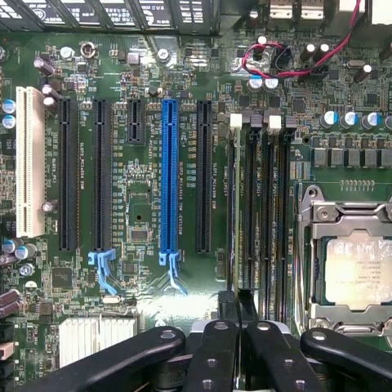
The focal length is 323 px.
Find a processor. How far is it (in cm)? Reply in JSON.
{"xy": [361, 273], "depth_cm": 19.6}
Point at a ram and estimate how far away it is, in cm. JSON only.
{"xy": [238, 205], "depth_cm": 19.6}
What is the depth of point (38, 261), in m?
0.198
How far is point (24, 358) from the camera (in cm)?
19.9
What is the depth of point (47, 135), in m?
0.195
